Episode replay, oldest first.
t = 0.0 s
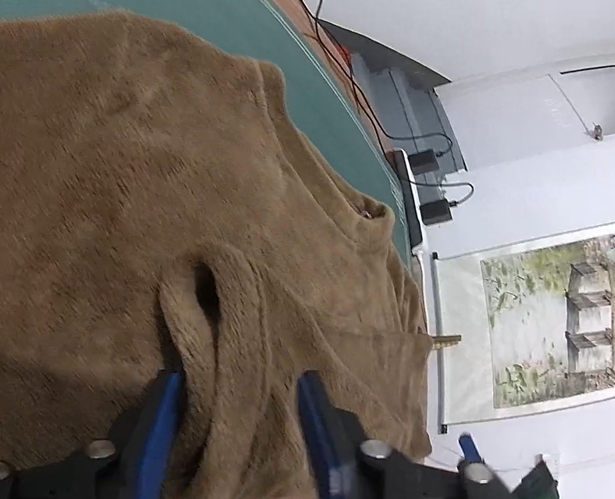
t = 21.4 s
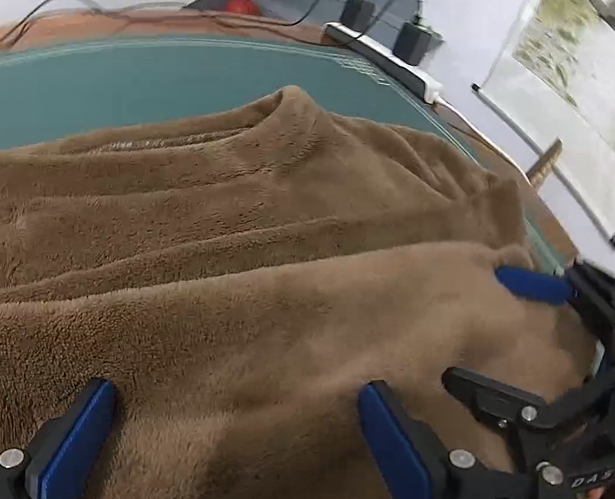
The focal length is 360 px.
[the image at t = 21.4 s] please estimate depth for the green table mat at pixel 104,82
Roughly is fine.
25 centimeters

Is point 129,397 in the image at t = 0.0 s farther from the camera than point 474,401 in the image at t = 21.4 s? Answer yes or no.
no

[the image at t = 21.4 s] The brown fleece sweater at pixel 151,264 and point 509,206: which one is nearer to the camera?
the brown fleece sweater at pixel 151,264

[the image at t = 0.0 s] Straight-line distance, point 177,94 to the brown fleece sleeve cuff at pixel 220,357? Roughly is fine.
13 centimeters

